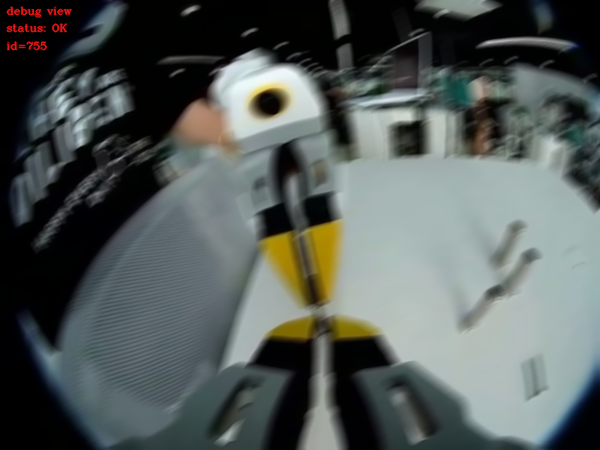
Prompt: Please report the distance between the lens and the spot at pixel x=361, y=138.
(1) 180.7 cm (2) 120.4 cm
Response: 1

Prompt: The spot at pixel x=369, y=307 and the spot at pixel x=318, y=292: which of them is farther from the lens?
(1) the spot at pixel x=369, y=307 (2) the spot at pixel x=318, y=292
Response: 1

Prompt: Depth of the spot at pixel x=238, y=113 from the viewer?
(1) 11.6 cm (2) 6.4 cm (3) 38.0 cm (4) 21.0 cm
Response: 1

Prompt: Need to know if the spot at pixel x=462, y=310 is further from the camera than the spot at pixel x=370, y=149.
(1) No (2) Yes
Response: 1

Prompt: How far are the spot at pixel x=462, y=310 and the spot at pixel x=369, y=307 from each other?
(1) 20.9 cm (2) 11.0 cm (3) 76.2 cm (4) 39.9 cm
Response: 2

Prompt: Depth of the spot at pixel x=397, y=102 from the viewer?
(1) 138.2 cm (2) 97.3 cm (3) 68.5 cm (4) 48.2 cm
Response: 4

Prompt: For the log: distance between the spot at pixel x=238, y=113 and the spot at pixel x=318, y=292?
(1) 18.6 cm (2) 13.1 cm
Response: 2

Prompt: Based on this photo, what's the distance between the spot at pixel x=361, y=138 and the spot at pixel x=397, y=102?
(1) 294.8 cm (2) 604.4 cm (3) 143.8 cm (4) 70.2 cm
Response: 3

